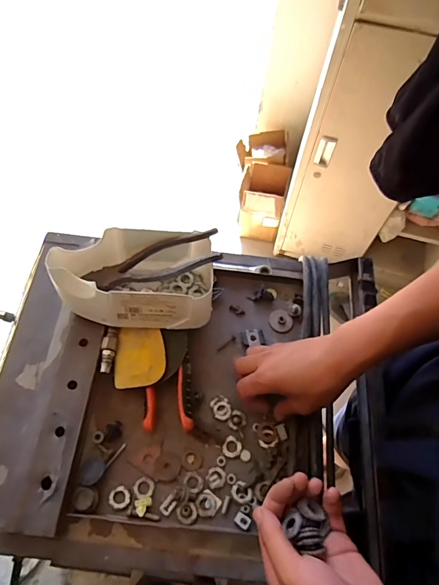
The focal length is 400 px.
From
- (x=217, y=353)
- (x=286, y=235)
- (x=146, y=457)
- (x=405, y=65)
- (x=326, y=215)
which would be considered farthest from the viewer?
(x=286, y=235)

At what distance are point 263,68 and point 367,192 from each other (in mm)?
657

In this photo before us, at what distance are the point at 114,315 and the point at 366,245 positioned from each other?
1161 mm

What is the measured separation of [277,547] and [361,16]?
3.047ft

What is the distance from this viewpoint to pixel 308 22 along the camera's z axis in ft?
4.258

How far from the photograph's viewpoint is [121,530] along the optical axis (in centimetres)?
41.8

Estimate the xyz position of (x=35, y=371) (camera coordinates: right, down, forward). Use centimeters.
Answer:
(-22.4, 9.6, 48.8)

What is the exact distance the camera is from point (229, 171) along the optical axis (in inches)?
70.54

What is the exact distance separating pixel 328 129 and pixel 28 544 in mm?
1058

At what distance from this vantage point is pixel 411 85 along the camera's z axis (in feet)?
2.434

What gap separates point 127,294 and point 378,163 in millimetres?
687

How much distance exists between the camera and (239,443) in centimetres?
45.8

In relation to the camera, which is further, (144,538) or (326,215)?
(326,215)

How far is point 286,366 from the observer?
0.406 metres

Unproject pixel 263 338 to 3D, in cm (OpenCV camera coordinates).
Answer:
(5.7, 5.8, 51.3)

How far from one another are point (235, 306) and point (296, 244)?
1055mm

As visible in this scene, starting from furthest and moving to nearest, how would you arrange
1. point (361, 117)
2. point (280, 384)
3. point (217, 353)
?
1. point (361, 117)
2. point (217, 353)
3. point (280, 384)

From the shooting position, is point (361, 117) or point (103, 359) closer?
point (103, 359)

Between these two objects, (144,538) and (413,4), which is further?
(413,4)

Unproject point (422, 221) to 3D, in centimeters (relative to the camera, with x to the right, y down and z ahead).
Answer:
(66.4, -23.4, 131.5)

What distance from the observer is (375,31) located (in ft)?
2.696

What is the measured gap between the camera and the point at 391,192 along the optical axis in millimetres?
882

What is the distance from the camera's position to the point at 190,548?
412mm
